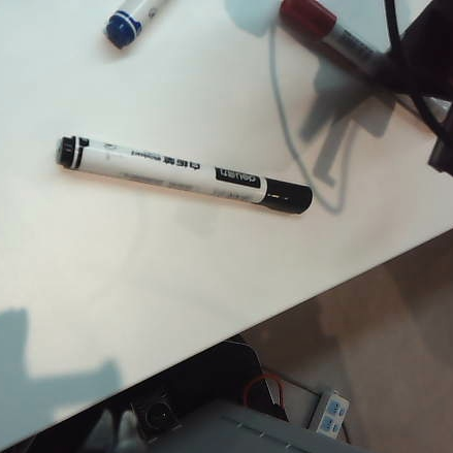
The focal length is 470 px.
Input: With scissors working up from the picture's bottom, which of the blue marker near (x=130, y=18) or the black marker near (x=77, y=154) do they reach first?
A. the blue marker
B. the black marker
Output: B. the black marker
Input: The black marker near (x=77, y=154) would fall on which page of a book spread, left or right, if the image is printed mirrored?
A. left
B. right
Output: B. right
Input: With scissors working down from the picture's top, which of the black marker near (x=77, y=154) or the blue marker near (x=130, y=18) do they reach first?
A. the blue marker
B. the black marker
Output: A. the blue marker
